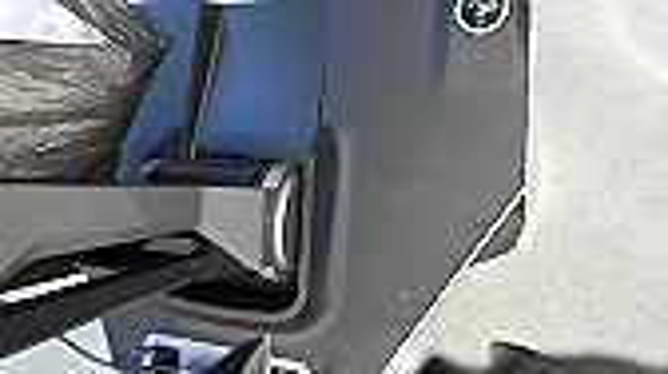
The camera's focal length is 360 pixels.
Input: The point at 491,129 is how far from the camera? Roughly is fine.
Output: 376mm
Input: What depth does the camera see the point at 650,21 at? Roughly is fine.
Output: 609mm
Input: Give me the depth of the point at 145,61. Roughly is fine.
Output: 327mm
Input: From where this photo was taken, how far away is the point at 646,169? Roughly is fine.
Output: 595mm
